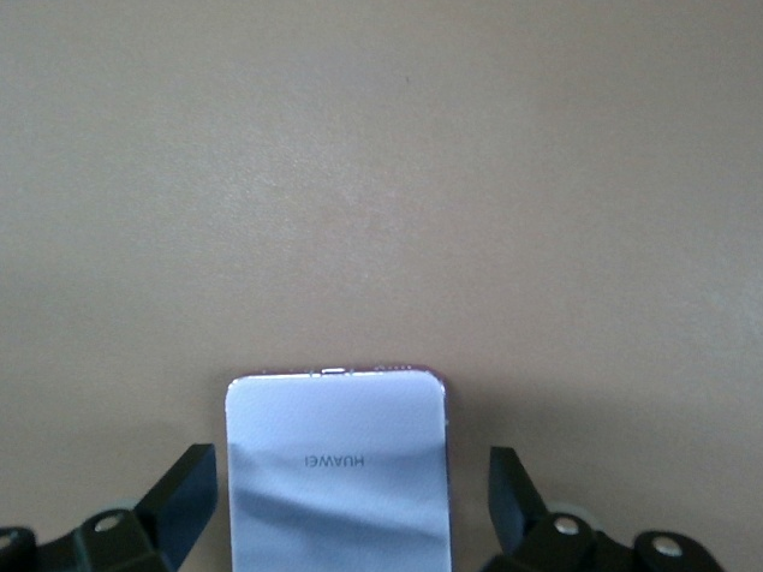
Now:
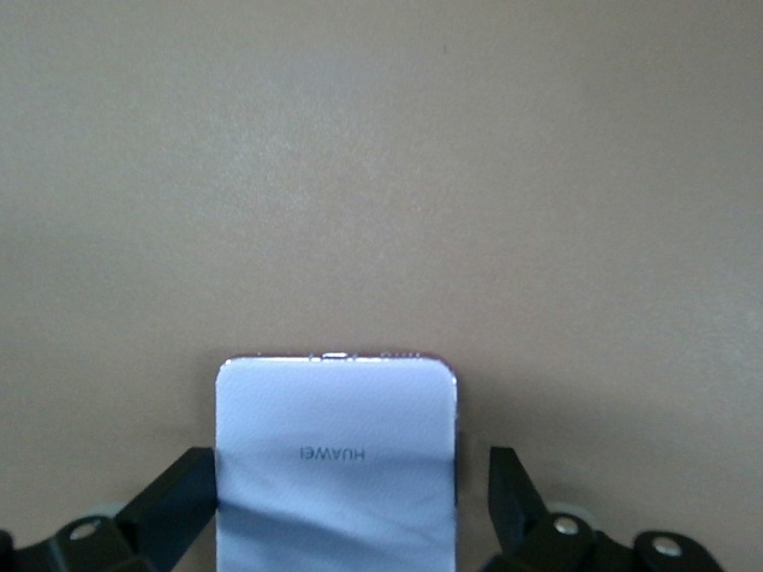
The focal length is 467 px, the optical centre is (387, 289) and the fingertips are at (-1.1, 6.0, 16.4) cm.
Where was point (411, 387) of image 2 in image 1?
[404, 397]
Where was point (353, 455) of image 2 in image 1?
[353, 462]
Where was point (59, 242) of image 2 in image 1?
[72, 289]
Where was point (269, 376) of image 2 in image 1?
[274, 392]
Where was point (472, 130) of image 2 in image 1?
[440, 151]
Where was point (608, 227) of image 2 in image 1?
[574, 229]
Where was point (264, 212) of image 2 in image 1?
[256, 244]
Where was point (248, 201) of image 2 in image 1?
[240, 236]
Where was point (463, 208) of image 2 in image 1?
[437, 224]
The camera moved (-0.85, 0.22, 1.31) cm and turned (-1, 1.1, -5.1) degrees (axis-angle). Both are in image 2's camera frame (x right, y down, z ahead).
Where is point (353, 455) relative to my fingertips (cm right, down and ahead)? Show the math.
Same point in image 1: (353, 462)
Lens distortion: small
Corrected for the turn = (353, 462) rotated by (1, -1.1, 5.1) degrees = (329, 449)
Parallax in x = 329 - 353 = -24 px
Pixels from centre = 329 - 387 = -58 px
Depth = (focal length · move right - pixels from centre · move ahead) / parallax = (467 · (-0.85) - (-58) · 1.31) / (-24) = (-396.95 - (-75.98)) / (-24) = -320.97 / (-24) = 13.4 cm
Right of the camera = (x - centre x) · depth / focal length = (353 - 387) · 13.4 / 467 = -1.0 cm
Down from the camera = (y - centre y) · depth / focal length = (455 - 289) · 13.4 / 467 = 4.8 cm
From the fingertips = (right, down, depth) - fingertips = (-1.0, 4.8, 13.4) - (-1.1, 6.0, 16.4) = (0.1, -1.2, -3.0) cm
If I closed now, would that point be between the fingertips? maybe
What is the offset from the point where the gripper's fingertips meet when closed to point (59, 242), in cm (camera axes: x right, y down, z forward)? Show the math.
Same point in image 1: (72, 289)
Lens distortion: small
Corrected for the turn = (72, 289) rotated by (1, -1.1, 5.1) degrees = (60, 252)
Parallax in y = 252 - 242 = 10 px
Pixels from centre = 252 - 289 = -37 px
Depth = (focal length · move down - pixels from centre · move ahead) / parallax = (467 · 0.22 - (-37) · 1.31) / 10 = (102.74 - (-48.47)) / 10 = 151.21 / 10 = 15.1 cm
Right of the camera = (x - centre x) · depth / focal length = (59 - 387) · 15.1 / 467 = -10.6 cm
Down from the camera = (y - centre y) · depth / focal length = (242 - 289) · 15.1 / 467 = -1.5 cm
From the fingertips = (right, down, depth) - fingertips = (-10.6, -1.5, 15.1) - (-1.1, 6.0, 16.4) = (-9.5, -7.5, -1.3) cm
If I closed now, would that point be between the fingertips? no
